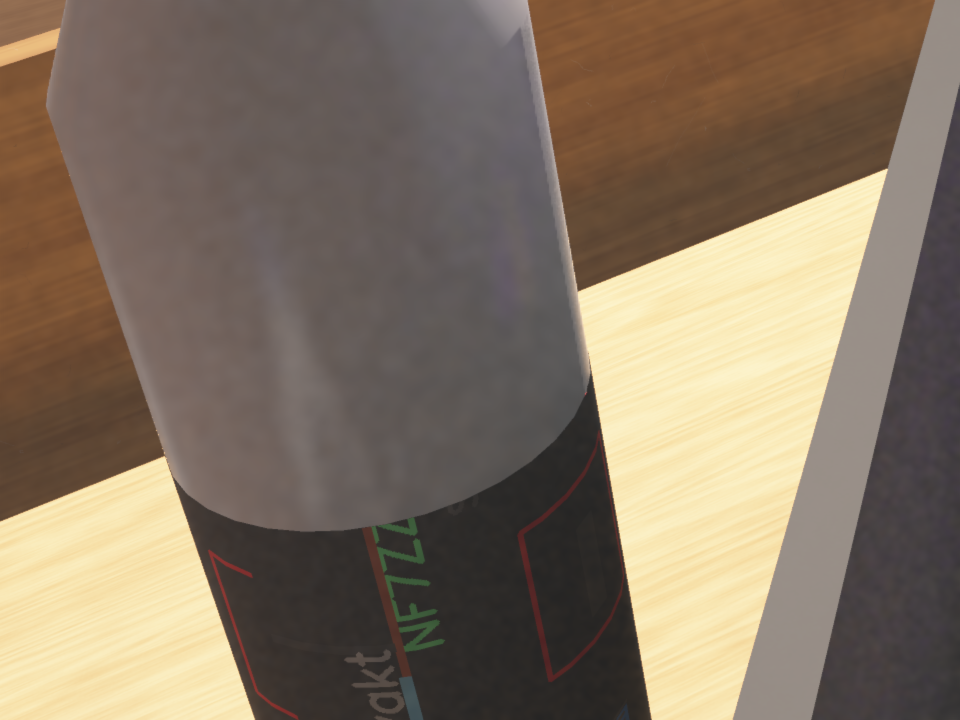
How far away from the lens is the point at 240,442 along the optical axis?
0.310 meters

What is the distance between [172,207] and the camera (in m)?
0.285

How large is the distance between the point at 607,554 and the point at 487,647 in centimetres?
3.6

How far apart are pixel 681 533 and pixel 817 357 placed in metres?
0.104

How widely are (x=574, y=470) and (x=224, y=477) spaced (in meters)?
0.068

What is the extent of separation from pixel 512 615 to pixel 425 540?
0.092 feet

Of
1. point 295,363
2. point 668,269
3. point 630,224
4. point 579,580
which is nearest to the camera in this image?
point 295,363

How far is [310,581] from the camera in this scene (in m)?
0.325

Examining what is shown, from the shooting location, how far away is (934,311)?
1.178ft

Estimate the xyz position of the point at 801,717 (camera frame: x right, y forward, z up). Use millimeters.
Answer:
(44, 238, -49)

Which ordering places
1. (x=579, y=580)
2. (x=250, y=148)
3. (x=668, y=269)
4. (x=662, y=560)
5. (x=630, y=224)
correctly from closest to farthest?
(x=250, y=148)
(x=579, y=580)
(x=662, y=560)
(x=668, y=269)
(x=630, y=224)

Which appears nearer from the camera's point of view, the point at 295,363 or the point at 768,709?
the point at 768,709

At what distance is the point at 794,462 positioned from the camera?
564 millimetres

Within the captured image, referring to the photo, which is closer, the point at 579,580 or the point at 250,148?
the point at 250,148

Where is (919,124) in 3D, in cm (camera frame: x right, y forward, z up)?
(9.6, 37.8, 5.1)

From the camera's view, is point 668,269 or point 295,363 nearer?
point 295,363

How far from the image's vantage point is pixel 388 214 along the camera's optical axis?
11.22 inches

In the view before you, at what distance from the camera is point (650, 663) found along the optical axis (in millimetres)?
497

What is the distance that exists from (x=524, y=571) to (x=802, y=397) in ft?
0.924

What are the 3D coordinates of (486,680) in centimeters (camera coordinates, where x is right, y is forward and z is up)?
(0.1, 33.9, -6.3)

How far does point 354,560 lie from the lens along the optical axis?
0.320 m

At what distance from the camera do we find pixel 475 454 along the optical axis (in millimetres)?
314

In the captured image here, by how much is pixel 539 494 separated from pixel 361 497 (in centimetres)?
3.6
